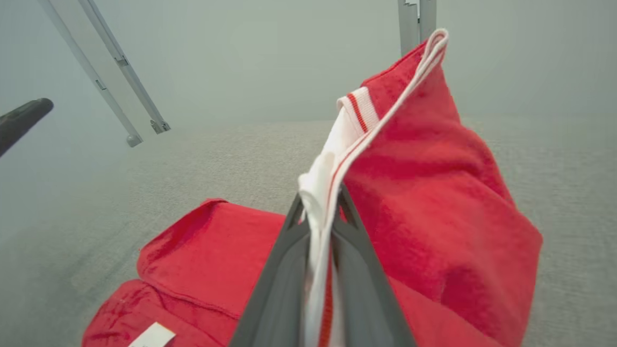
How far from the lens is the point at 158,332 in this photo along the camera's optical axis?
182 mm

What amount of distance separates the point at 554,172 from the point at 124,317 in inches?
14.76

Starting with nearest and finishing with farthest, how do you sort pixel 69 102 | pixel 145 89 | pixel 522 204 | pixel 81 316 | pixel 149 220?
pixel 522 204 → pixel 81 316 → pixel 149 220 → pixel 69 102 → pixel 145 89

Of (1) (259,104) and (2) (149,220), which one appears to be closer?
(2) (149,220)

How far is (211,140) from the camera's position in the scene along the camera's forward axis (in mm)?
478

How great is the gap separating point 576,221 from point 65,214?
0.615 metres

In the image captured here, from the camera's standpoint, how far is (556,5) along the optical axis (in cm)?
42.9

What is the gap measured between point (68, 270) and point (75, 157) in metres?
0.759

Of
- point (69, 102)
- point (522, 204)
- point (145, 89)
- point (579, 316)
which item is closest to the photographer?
point (579, 316)

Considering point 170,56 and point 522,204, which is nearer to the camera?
point 522,204

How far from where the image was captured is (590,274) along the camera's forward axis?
157 mm

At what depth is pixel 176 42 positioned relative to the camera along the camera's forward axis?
2.708 ft

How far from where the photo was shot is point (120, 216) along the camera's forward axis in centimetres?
34.9

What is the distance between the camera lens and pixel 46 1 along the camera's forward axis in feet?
2.519

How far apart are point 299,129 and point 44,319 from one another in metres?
0.372

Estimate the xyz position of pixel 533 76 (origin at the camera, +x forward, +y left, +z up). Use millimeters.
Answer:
(510, -453, 194)

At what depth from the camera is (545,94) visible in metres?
0.521

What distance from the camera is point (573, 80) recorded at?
484 millimetres

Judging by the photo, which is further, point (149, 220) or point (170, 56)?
point (170, 56)

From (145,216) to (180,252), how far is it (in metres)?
0.134

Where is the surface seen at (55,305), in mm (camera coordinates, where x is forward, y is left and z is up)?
(264, 260, -136)

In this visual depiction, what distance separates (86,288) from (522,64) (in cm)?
77.2

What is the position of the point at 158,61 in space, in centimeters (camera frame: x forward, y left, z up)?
(91.0, 52.4, 39.3)
